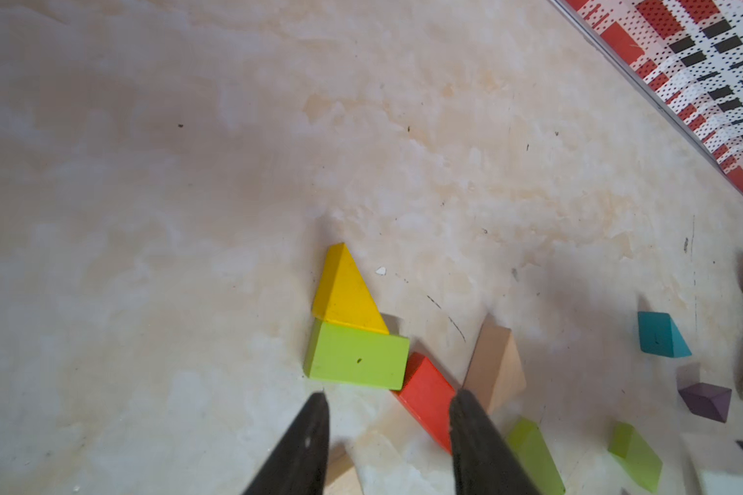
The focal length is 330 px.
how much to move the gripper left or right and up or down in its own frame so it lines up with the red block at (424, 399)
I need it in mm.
right: 23 mm, then down: 99 mm
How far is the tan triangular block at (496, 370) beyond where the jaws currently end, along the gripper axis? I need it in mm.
approx. 99 mm
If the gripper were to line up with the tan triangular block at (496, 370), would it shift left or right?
right
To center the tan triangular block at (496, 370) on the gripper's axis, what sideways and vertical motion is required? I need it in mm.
right: 75 mm, then down: 100 mm
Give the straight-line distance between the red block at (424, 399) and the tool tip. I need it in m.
approx. 0.128 m
